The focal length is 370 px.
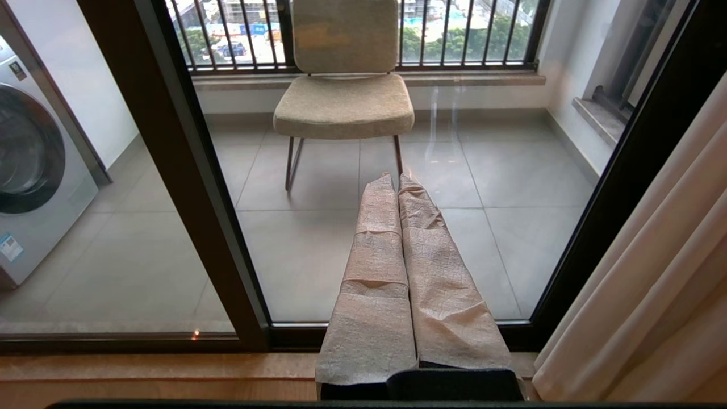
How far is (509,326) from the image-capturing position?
1.076 meters

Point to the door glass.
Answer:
[318,239]

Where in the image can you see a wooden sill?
(142, 374)
